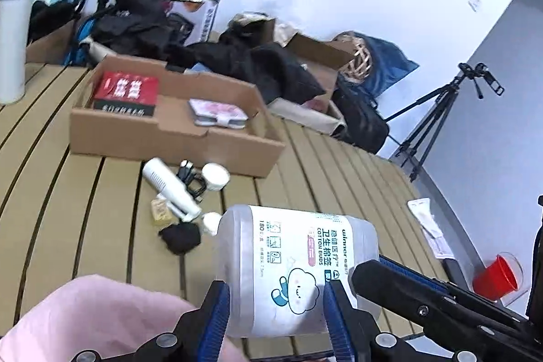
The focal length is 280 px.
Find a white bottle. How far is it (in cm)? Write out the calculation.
Location: (276, 257)
Edge pixels: (296, 210), (299, 334)
Span in pixels = √((299 − 296)² + (334 − 210)²) = 124 px
Actual span ≈ 5.8 cm
Distance = focal length × actual span ÷ span in pixels = 280 × 5.8 ÷ 124 = 13.1 cm
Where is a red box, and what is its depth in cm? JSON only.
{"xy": [122, 93], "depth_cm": 37.7}
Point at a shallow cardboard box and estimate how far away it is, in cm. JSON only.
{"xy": [170, 136], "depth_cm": 34.0}
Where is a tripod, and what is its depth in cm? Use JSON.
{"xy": [448, 93], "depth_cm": 101.4}
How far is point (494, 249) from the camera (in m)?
1.755
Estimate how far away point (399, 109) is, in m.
1.322
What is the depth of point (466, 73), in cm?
92.4
